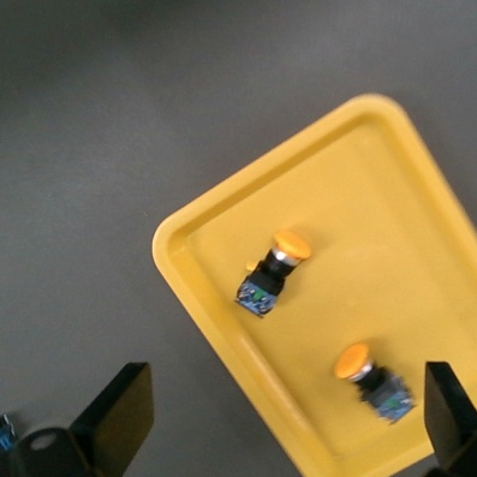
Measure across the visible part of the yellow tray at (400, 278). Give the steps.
Physical span ≈ 26.7 cm
Edges: (234, 378), (473, 228)
Apparent span = √((473 - 234)² + (378 - 228)²) = 282 px
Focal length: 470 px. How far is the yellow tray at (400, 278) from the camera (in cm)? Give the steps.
Depth = focal length · physical span / apparent span = 470 · 26.7 / 282 = 44.5 cm
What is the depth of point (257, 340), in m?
0.47
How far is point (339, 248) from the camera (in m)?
0.46
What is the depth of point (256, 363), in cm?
46.7
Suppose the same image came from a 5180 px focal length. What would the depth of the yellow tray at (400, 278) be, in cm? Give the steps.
Depth = focal length · physical span / apparent span = 5180 · 26.7 / 282 = 490.4 cm
